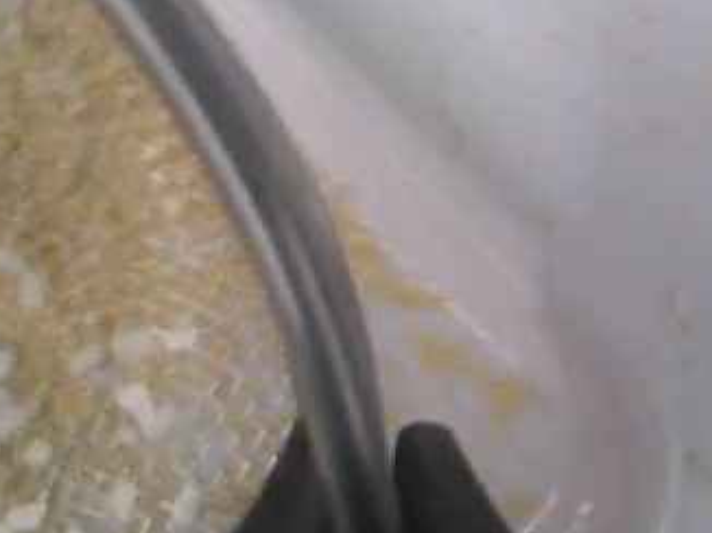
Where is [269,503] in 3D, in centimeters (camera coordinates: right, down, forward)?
(-0.8, 2.3, 10.6)

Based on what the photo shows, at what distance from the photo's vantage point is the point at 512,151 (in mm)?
180

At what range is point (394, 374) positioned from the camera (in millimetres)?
185

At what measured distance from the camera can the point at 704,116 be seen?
0.574ft

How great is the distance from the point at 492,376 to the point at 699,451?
3.6cm

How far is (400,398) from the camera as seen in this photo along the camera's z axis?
0.607ft

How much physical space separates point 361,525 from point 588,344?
9.4 centimetres

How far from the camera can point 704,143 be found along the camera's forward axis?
175 millimetres

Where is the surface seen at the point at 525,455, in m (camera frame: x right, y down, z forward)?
(0.029, 0.032, 0.182)

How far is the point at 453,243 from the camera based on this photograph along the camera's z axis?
0.181m

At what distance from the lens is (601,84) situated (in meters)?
0.177

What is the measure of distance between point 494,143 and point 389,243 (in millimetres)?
24

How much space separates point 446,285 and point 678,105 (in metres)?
0.048

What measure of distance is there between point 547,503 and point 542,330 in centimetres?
2.9

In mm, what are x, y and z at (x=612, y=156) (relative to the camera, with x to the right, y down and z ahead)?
(43, -18, 177)

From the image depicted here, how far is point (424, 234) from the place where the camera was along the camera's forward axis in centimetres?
18.1

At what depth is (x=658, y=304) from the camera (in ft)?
0.581
